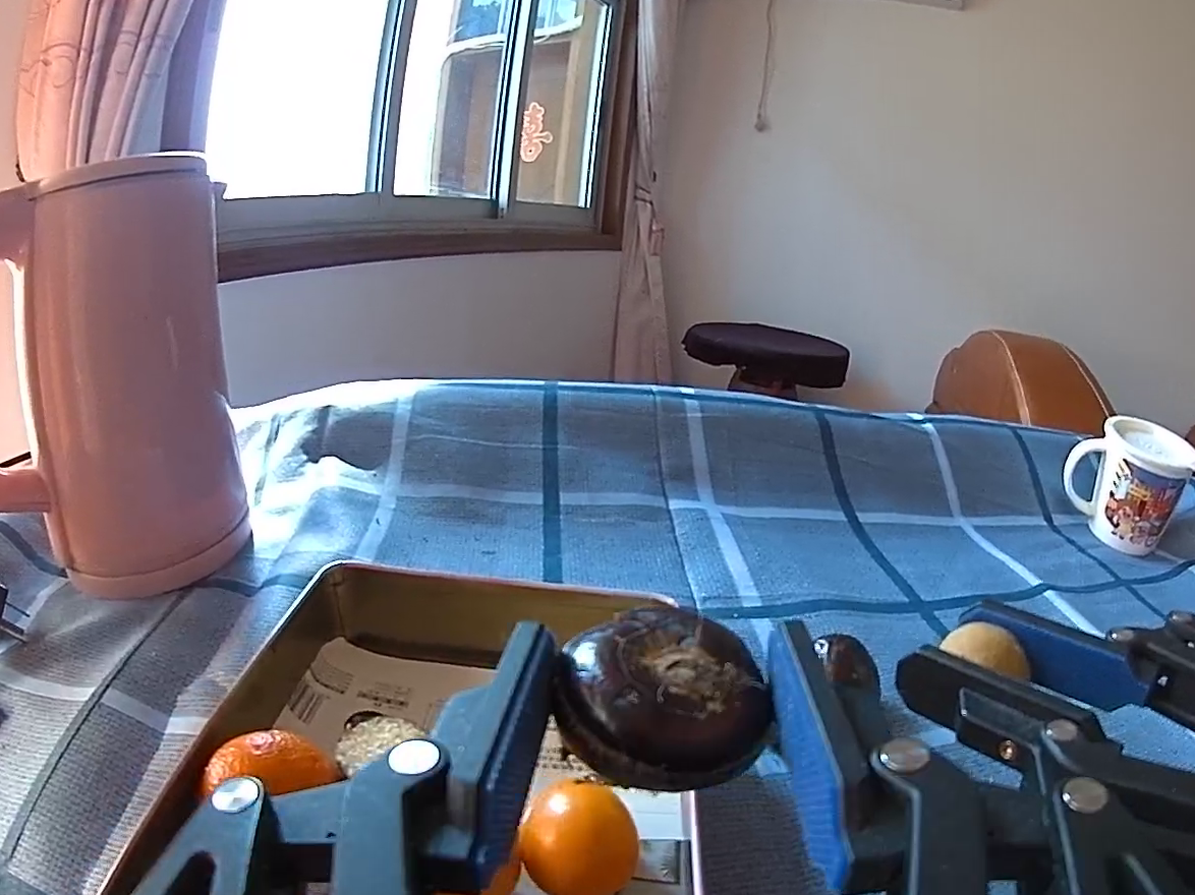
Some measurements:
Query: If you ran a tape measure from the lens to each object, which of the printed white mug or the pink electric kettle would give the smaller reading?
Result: the pink electric kettle
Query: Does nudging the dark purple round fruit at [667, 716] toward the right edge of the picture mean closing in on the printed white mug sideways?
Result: yes
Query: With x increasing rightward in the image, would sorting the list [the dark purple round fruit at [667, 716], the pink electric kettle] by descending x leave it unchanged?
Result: yes
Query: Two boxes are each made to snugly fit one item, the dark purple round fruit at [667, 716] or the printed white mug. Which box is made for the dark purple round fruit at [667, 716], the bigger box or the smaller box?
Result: the smaller box
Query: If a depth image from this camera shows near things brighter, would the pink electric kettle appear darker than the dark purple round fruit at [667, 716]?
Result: yes
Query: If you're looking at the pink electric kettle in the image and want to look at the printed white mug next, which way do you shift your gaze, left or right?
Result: right
